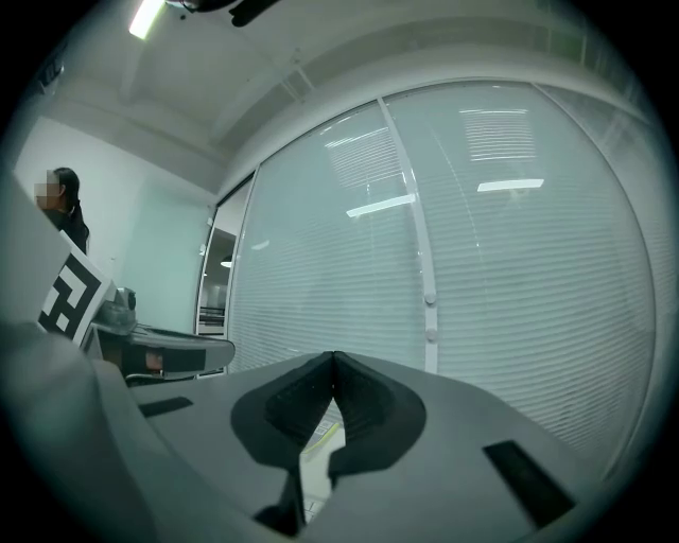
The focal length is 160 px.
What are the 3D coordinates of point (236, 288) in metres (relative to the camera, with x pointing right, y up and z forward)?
(-0.531, -0.094, 0.730)

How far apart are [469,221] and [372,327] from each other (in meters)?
0.391

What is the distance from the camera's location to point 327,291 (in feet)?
1.670

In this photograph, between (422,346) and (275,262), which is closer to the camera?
(422,346)

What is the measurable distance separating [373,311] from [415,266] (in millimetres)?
166

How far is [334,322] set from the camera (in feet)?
1.584

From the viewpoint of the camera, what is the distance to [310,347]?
504 mm

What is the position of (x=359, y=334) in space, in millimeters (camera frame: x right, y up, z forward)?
(54, -186, 444)

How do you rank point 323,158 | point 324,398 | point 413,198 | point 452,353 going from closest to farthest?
point 324,398 < point 452,353 < point 413,198 < point 323,158

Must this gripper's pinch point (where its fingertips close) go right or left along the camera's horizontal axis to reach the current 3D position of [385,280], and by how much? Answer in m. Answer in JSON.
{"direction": "right", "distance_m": 0.133}

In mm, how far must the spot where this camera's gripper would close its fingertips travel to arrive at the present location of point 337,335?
393

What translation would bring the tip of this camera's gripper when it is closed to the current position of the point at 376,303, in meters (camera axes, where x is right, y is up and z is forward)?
(0.107, -0.040, 0.330)

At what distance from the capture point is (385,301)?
425 mm

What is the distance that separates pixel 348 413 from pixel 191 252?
1420mm

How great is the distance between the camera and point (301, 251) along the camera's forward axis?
57.5 cm

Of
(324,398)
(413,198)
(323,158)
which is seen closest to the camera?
(324,398)

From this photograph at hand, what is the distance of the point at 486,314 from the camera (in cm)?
29.5

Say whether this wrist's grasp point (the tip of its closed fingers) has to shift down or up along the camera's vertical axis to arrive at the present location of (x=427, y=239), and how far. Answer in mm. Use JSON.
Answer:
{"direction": "up", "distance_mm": 137}

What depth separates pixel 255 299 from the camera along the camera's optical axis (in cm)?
65.5

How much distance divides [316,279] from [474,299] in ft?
1.502

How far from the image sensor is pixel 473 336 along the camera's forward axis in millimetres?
299

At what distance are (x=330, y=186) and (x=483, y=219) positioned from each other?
1.687ft

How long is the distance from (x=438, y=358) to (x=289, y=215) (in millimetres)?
710

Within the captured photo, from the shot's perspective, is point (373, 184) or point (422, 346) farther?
point (373, 184)

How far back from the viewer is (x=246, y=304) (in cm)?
67.7

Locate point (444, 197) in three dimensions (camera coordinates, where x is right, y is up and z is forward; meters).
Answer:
(0.293, 0.207, 0.385)

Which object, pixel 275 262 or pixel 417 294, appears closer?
pixel 417 294
